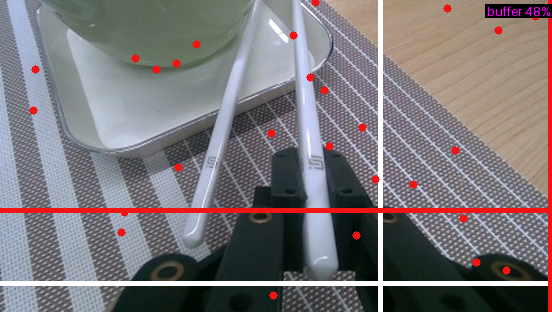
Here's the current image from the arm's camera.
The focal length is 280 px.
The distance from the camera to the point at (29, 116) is 159 mm.
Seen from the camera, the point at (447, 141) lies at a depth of 155 mm.
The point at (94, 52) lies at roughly 181 mm from the camera.
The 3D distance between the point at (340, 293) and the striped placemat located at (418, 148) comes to 87 mm.
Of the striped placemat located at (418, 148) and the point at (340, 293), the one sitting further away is the striped placemat located at (418, 148).
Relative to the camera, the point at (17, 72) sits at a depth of 176 mm.
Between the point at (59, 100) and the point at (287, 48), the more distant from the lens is the point at (287, 48).
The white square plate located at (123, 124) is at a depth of 154 mm.
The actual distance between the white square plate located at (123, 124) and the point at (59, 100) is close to 30 mm.
